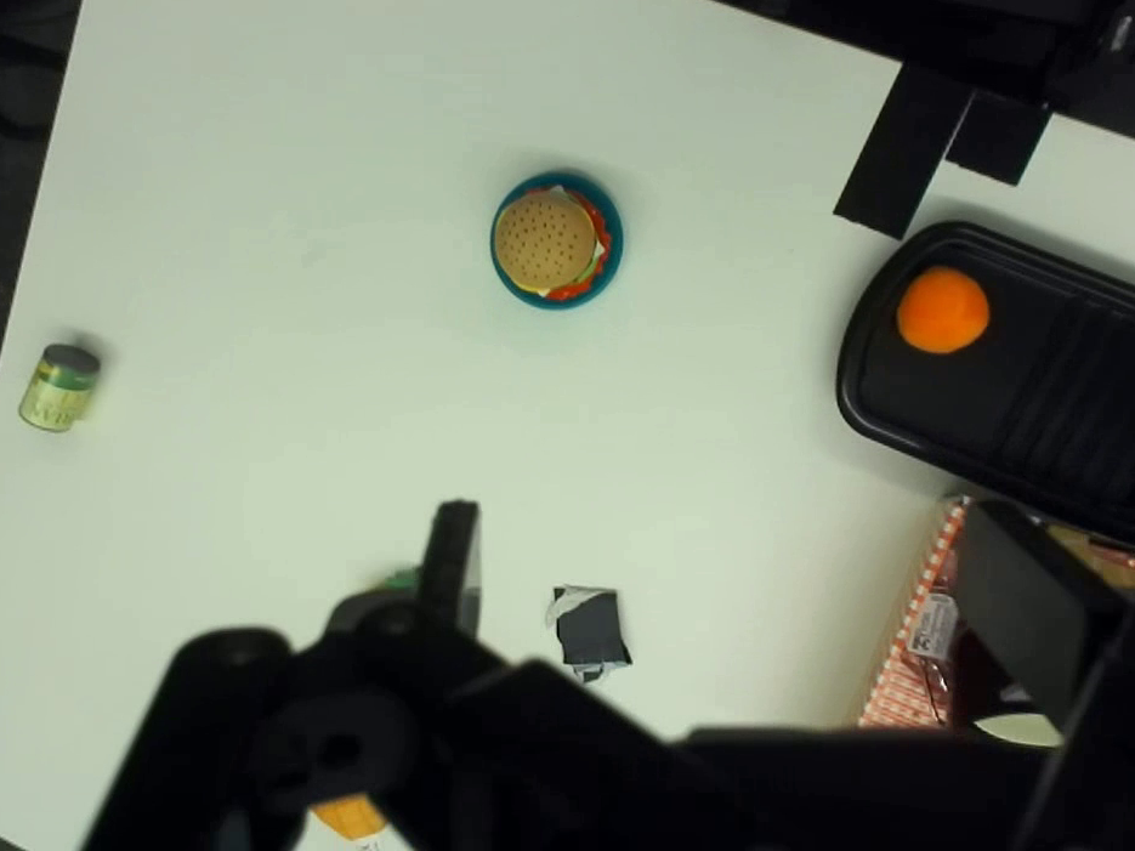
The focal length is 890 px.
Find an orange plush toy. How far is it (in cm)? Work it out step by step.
Position in the image: (945, 311)
Edge pixels: (919, 350), (968, 276)
Span in the image = sqrt((968 - 919)^2 + (350 - 276)^2) = 89 px
True span: about 5.5 cm
Distance from the camera = focal length * true span / span in the image = 890 * 5.5 / 89 = 55.0 cm
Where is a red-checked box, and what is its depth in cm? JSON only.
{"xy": [898, 698], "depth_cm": 64.3}
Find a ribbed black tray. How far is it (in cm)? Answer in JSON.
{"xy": [1079, 395], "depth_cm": 60.2}
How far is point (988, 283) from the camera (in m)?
0.602
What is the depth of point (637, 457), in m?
0.677
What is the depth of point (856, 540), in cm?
65.4
